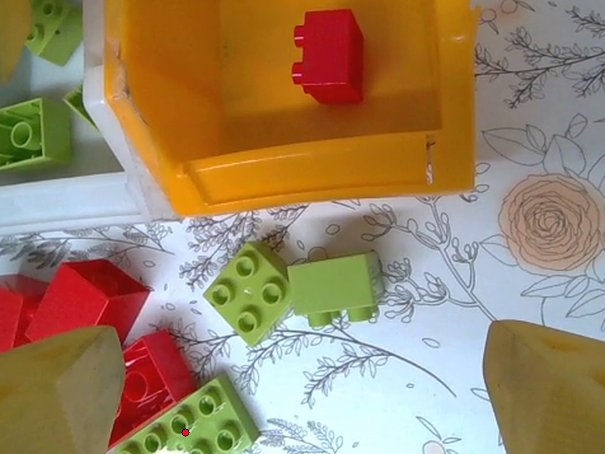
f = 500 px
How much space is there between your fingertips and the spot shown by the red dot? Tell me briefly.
Approximately 15.3 centimetres.

